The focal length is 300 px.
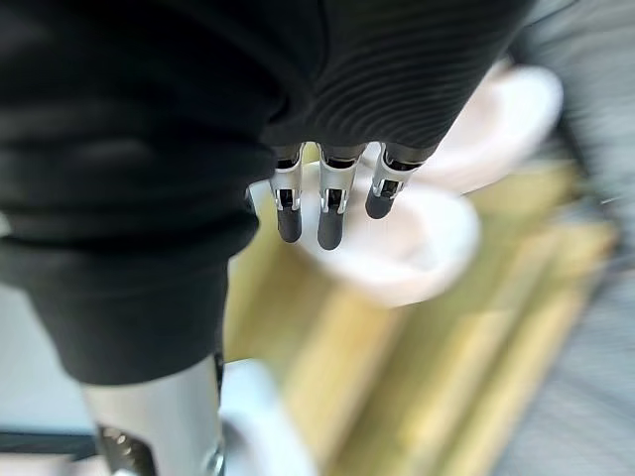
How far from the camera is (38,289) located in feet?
0.14

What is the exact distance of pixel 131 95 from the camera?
3.6cm

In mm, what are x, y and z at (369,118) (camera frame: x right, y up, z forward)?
(14, 30, 69)

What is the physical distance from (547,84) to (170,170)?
28.0 cm

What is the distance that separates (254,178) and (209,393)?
45 millimetres

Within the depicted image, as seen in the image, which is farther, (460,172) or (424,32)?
(460,172)

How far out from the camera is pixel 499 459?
1.647 feet

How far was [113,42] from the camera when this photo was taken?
0.107 ft

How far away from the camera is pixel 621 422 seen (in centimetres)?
40.2

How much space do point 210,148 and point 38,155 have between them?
0.02 metres

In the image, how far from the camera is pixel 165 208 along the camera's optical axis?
4.5cm

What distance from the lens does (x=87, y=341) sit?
4.5 cm

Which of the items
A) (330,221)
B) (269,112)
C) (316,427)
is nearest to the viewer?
(269,112)

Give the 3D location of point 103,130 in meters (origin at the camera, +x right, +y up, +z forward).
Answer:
(-0.025, 0.014, 0.036)

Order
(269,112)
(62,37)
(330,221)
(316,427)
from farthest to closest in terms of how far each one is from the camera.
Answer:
(316,427)
(330,221)
(269,112)
(62,37)

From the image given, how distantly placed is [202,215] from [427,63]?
4.8cm

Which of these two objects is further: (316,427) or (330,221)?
(316,427)

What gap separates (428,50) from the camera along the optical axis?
0.164ft

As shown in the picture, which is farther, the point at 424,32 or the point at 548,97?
the point at 548,97

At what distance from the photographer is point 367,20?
4.3 cm

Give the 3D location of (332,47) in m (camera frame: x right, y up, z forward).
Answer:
(0.004, 0.032, 0.047)
